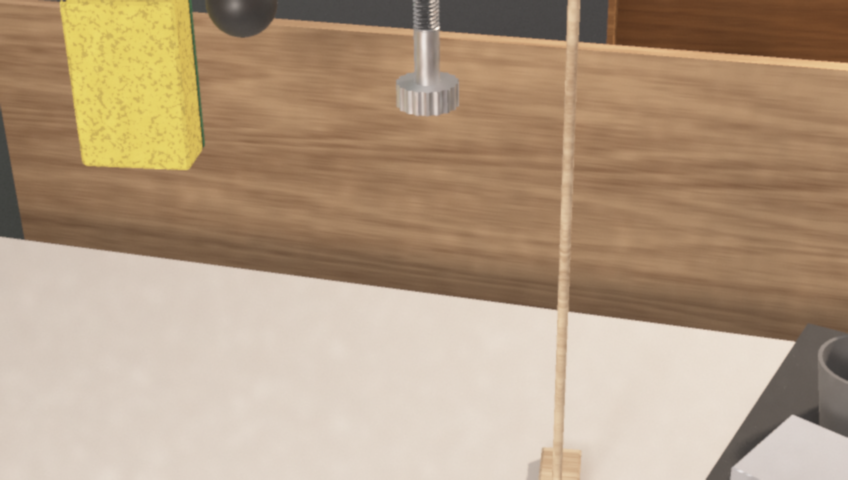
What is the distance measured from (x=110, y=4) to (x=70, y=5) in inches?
0.99

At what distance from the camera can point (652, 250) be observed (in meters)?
1.395

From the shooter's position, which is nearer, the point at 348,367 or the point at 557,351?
the point at 557,351

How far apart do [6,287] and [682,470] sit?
26.10 inches

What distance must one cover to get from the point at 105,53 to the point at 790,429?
1.711 ft

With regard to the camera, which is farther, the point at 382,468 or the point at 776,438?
the point at 382,468

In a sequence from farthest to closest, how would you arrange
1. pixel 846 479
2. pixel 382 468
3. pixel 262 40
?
pixel 262 40 > pixel 382 468 > pixel 846 479

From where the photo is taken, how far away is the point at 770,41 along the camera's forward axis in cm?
193.2

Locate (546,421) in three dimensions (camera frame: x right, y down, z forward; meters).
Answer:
(0.098, 0.144, 1.047)

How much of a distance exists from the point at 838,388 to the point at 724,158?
0.426m

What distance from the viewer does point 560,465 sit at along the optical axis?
0.904m

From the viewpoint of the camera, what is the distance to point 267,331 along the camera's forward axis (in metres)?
1.177

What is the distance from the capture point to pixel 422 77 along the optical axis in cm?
78.9

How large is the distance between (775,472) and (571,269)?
0.584 metres

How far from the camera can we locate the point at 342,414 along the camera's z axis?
106.1 centimetres

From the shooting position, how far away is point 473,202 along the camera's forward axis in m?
1.431

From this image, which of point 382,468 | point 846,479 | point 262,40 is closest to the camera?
point 846,479

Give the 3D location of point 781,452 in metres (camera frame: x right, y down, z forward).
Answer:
(0.241, 0.143, 0.886)

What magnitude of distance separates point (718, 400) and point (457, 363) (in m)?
0.219

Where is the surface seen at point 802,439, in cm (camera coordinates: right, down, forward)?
(25.8, 13.6, 89.9)

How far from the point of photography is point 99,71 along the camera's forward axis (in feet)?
2.682

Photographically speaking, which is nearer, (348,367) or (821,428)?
(821,428)

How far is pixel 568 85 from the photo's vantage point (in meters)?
0.775
